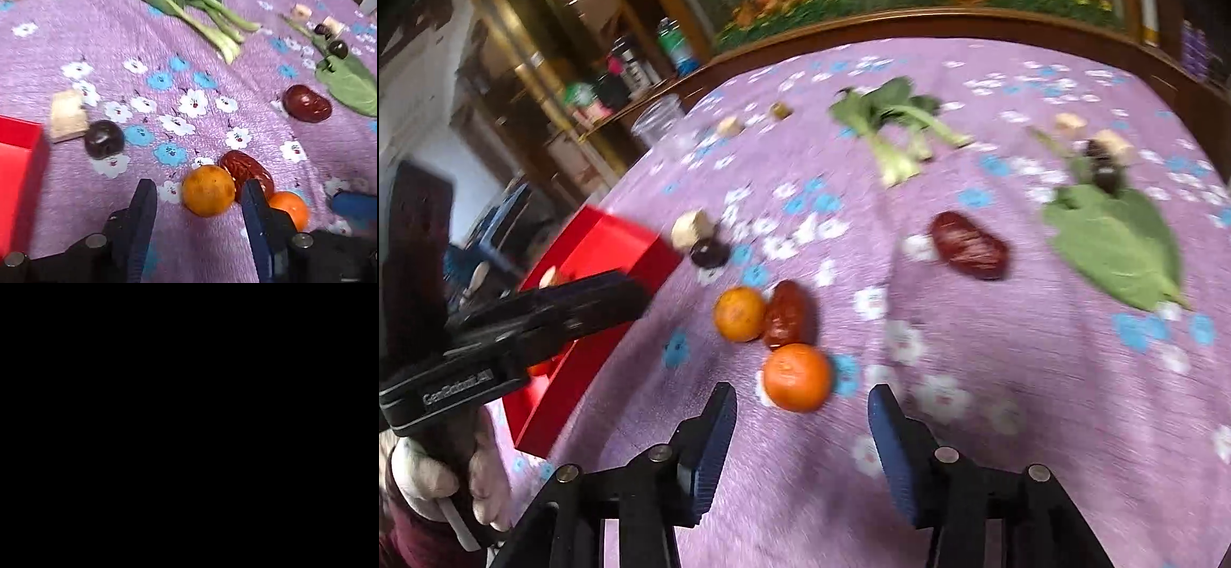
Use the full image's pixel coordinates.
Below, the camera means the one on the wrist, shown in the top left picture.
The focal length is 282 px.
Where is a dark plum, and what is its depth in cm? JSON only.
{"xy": [103, 139], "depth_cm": 17.5}
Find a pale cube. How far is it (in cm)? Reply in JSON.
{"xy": [67, 117], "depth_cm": 16.7}
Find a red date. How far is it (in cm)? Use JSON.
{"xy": [246, 168], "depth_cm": 18.7}
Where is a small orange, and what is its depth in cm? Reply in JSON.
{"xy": [208, 190], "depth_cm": 16.3}
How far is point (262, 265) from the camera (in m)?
0.075
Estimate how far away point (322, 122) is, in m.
0.265
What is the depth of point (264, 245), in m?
0.077
